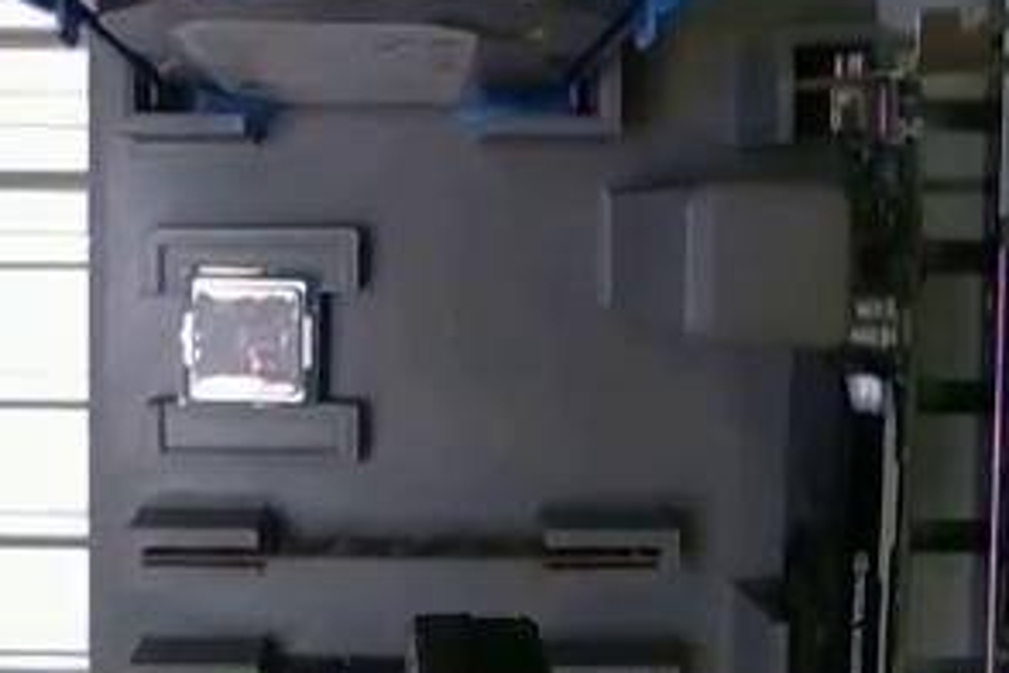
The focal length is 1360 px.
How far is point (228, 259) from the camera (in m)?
0.36
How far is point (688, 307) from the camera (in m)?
0.24
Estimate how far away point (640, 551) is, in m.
0.35
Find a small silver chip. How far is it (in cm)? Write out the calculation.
Pixel: (252, 321)
Edges: (180, 336), (314, 336)
Size in pixels = 314 − 180 = 134 px
True size ≈ 3.5 cm
Distance = focal length × true size ÷ size in pixels = 1360 × 3.5 ÷ 134 = 35.5 cm
